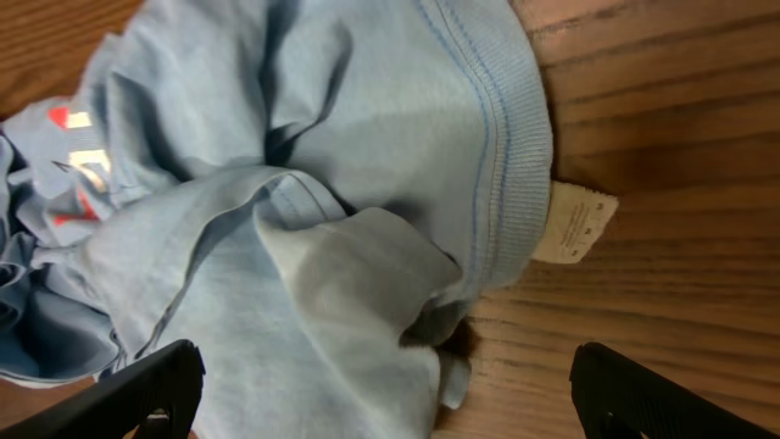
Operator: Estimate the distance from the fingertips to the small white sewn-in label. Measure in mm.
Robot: 79 millimetres.
